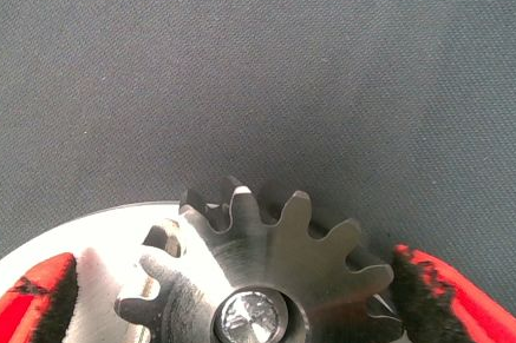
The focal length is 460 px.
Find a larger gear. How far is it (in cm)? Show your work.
Pixel: (221, 255)
Opposite edges: (116, 307), (389, 307)
Apparent size = 389 − 116 = 273 px
Physical size ≈ 5.0 cm
Depth = focal length × physical size ÷ apparent size = 460 × 5.0 ÷ 273 = 8.4 cm
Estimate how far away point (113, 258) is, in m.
0.108
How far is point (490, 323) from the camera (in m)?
0.066
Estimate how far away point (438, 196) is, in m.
0.113
